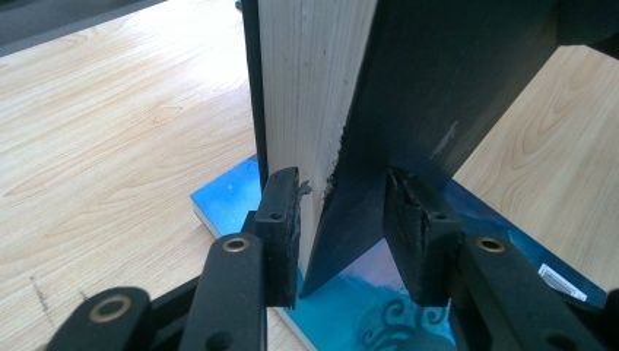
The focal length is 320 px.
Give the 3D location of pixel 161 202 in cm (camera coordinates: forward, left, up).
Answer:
(25.8, 12.0, -2.3)

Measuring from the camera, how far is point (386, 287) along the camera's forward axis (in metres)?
0.198

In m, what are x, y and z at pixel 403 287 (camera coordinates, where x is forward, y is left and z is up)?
(0.199, -0.060, -0.071)

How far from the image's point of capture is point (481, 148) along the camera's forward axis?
12.65 inches

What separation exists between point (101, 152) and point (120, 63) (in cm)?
12.6

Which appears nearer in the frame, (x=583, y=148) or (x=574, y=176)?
(x=574, y=176)

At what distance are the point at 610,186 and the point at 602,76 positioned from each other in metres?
0.195

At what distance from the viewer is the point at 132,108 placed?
312mm

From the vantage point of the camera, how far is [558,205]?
291 millimetres

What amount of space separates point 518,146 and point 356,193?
0.302m

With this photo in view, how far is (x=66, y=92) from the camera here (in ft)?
1.041

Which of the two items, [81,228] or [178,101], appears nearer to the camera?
[81,228]

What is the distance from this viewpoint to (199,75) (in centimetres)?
34.8

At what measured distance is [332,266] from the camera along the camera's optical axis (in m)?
0.180

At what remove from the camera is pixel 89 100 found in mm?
314

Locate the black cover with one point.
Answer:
[440, 88]

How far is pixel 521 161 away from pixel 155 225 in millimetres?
347

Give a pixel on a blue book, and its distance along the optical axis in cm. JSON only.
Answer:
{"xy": [235, 198], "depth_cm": 22.6}
